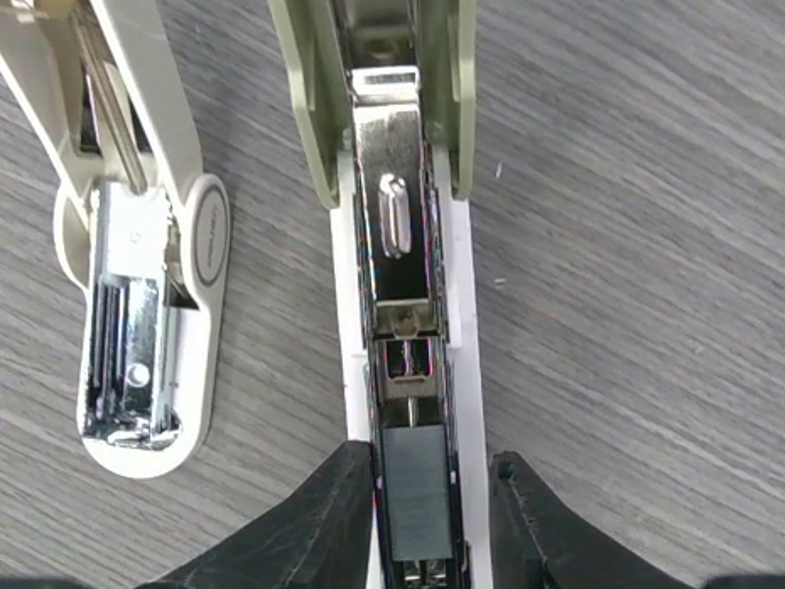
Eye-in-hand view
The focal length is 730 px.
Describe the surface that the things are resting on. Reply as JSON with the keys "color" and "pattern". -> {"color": "grey", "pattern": "streaky wood grain"}
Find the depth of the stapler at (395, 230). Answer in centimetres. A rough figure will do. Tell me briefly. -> 13 centimeters from the camera.
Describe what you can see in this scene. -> Two opened staplers lie on a grey surface with a wood-grain look. The one on the left is whitish, and the longer one in the middle has a green upper part and a white base. Two black gripper fingers come in from the bottom on either side of the middle stapler.
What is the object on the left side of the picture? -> A small whitish stapler, opened up
